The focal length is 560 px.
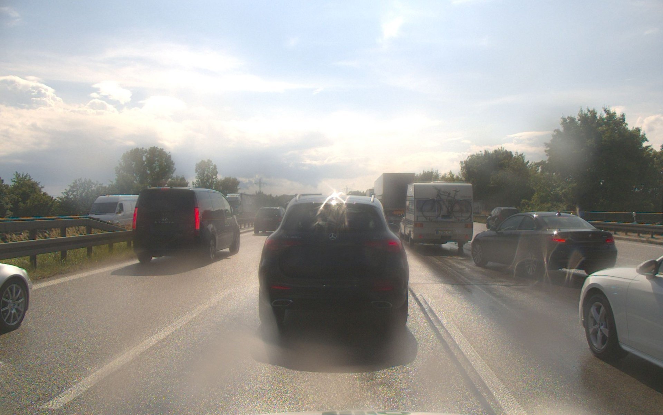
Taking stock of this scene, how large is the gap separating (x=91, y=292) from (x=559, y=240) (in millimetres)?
9353

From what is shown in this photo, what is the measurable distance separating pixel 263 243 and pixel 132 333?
193cm

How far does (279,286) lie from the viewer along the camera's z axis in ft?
20.6

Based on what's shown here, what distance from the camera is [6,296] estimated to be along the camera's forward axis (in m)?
6.59

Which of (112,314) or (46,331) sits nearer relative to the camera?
(46,331)

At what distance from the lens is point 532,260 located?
12.7 metres

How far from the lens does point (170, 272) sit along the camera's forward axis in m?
12.9

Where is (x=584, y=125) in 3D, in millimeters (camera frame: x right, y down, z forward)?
(19620, -5946, 44198)

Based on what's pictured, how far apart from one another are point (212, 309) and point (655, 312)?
5801mm

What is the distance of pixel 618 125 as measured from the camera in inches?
1712

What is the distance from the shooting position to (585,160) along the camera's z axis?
1676 inches

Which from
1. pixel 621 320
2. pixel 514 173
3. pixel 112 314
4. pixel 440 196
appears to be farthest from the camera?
pixel 514 173

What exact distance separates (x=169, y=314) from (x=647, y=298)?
5871 millimetres

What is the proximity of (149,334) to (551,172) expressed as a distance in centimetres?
4638

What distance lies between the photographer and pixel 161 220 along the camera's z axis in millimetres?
13846

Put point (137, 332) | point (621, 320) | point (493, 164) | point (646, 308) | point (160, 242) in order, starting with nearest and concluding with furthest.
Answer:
point (646, 308) < point (621, 320) < point (137, 332) < point (160, 242) < point (493, 164)

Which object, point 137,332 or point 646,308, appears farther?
point 137,332

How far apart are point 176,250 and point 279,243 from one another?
8.30m

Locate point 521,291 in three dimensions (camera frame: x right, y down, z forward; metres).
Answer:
(3.41, 1.53, 10.30)

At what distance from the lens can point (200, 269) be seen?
1364cm

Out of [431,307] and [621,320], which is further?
[431,307]

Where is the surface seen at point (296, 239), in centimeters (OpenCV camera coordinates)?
(-46, 38, 634)

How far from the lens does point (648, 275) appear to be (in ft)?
17.1
